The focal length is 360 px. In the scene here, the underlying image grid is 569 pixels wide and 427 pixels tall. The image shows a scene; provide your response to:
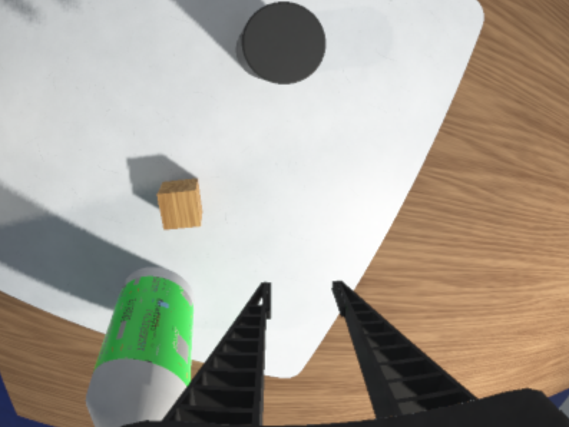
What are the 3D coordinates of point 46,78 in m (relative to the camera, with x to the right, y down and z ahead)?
(-0.186, -0.101, 0.219)

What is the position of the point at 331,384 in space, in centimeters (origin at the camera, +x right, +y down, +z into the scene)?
(5.8, 21.3, 40.4)

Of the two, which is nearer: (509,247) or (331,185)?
(331,185)

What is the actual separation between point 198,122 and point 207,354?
237mm

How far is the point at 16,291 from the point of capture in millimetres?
286

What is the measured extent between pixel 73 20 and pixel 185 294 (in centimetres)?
24.1

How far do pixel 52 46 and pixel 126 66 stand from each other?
2.64 inches

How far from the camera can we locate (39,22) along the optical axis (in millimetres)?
200

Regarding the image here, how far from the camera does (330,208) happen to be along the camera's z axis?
11.98 inches

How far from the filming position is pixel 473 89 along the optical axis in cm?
28.4

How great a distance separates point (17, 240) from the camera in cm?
26.6

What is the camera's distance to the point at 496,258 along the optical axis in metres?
0.373

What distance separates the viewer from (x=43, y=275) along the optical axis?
0.932 feet

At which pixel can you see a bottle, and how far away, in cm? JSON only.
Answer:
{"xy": [144, 351], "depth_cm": 20.6}

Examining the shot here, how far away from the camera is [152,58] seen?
0.231 meters

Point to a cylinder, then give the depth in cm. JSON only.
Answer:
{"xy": [281, 43], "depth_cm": 16.8}

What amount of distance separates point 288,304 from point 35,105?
289 millimetres

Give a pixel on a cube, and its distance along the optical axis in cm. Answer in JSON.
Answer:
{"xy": [179, 204], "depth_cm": 25.0}
